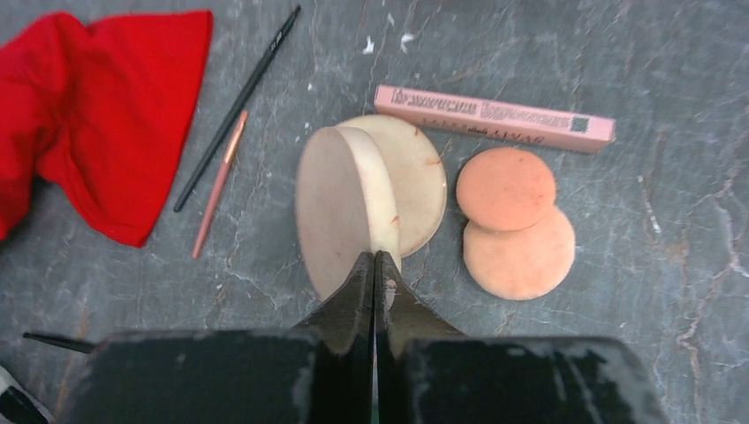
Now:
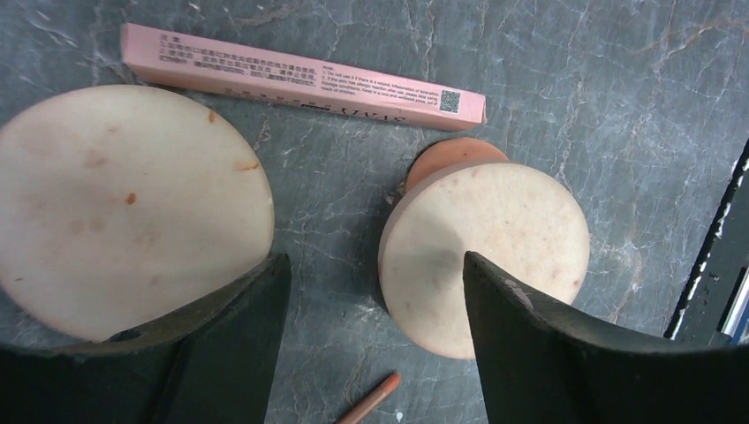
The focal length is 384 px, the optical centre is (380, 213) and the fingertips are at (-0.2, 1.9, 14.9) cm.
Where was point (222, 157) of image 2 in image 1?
[419, 156]
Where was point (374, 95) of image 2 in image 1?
[517, 120]
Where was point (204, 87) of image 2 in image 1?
[413, 117]
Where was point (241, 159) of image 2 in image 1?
[429, 157]
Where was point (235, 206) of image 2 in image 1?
[422, 185]
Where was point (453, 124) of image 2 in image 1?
[583, 141]
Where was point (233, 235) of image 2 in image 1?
[419, 202]
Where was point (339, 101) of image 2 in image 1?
[492, 124]
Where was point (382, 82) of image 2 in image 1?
[525, 111]
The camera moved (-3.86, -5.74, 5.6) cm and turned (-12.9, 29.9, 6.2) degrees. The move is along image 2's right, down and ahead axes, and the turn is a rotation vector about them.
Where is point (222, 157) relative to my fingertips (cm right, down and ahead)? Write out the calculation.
In image 1: (419, 156)
Lens distortion: small
With the camera's turn undone = (419, 156) rotated by (12.9, -29.9, -6.2) degrees = (190, 58)
Shift in y = 58 - 157 = -99 px
Pixels from centre = 58 - 213 = -155 px
Depth = (focal length × move down - pixels from centre × move ahead) / shift = (384 × (-5.74) - (-155) × 5.6) / (-99) = (-2204.16 - (-868)) / (-99) = -1336.16 / (-99) = 13.5 cm
Right of the camera = (x - centre x) × depth / focal length = (222 - 380) × 13.5 / 384 = -5.6 cm
Down from the camera = (y - centre y) × depth / focal length = (157 - 213) × 13.5 / 384 = -2.0 cm
Offset = (right, down, depth) - fingertips = (-5.6, -2.0, 13.5) - (-0.2, 1.9, 14.9) = (-5.4, -3.9, -1.4) cm
Between the fingers? no
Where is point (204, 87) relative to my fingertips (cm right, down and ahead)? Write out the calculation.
In image 1: (413, 117)
Lens distortion: small
With the camera's turn undone = (413, 117) rotated by (12.9, -29.9, -6.2) degrees = (174, 7)
Shift in y = 7 - 87 = -80 px
Pixels from centre = 7 - 213 = -206 px
Depth = (focal length × move down - pixels from centre × move ahead) / shift = (384 × (-5.74) - (-206) × 5.6) / (-80) = (-2204.16 - (-1153.6)) / (-80) = -1050.56 / (-80) = 13.1 cm
Right of the camera = (x - centre x) × depth / focal length = (204 - 380) × 13.1 / 384 = -6.0 cm
Down from the camera = (y - centre y) × depth / focal length = (87 - 213) × 13.1 / 384 = -4.3 cm
Offset = (right, down, depth) - fingertips = (-6.0, -4.3, 13.1) - (-0.2, 1.9, 14.9) = (-5.8, -6.2, -1.8) cm
Between the fingers? no
